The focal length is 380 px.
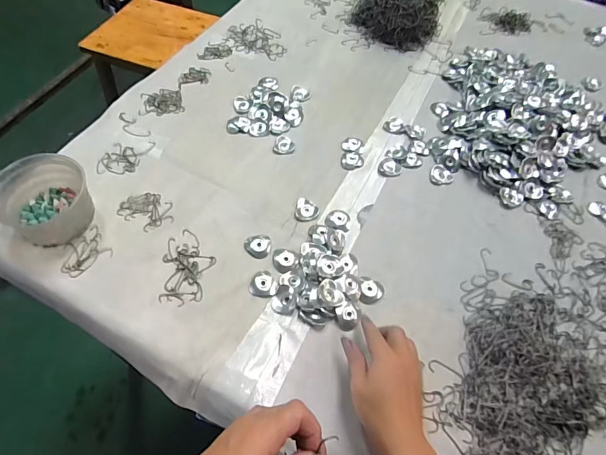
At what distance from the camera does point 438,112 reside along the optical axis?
72.6 cm

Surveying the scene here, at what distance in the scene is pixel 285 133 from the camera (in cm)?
64.5

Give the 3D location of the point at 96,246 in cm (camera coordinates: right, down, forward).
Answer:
(-28.1, 2.6, 49.4)

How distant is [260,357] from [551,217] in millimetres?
499

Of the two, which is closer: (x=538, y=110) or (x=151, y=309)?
(x=151, y=309)

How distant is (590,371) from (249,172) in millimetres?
513

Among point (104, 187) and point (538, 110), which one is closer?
point (104, 187)

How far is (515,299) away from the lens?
20.68 inches

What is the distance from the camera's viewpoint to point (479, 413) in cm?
44.0

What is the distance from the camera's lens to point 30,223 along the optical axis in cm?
49.3

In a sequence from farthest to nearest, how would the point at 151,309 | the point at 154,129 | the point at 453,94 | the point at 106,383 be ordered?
1. the point at 106,383
2. the point at 453,94
3. the point at 154,129
4. the point at 151,309

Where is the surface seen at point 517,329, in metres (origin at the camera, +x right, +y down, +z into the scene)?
(0.268, 0.129, 0.499)

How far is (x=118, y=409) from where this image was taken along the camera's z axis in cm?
107.2

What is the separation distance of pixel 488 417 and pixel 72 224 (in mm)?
569

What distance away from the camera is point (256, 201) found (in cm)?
56.1

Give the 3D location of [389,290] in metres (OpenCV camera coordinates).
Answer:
(0.114, 0.084, 0.515)

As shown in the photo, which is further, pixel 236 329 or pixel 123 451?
pixel 123 451

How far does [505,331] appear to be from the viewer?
0.494 meters

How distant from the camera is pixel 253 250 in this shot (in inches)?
20.40

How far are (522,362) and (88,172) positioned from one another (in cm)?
64.3

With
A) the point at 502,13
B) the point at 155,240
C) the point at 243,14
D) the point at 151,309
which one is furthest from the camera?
the point at 502,13

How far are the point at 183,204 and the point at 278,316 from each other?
0.216 m

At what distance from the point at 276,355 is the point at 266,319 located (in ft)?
0.148
